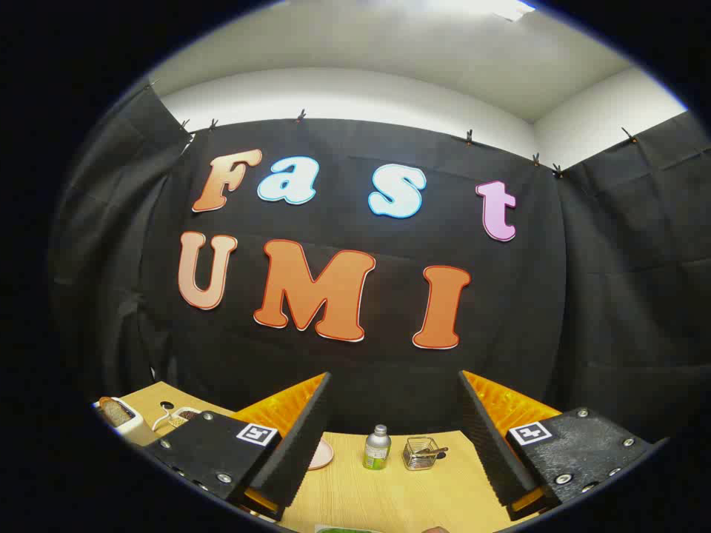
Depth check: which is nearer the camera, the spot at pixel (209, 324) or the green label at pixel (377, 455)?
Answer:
The green label at pixel (377, 455)
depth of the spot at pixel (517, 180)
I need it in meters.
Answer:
0.907 m
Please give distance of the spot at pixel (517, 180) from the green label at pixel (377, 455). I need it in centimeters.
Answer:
132.4 cm
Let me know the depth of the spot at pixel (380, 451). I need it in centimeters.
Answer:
37.7 cm
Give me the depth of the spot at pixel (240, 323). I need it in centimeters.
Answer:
75.9 cm
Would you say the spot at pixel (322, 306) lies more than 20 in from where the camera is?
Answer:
Yes
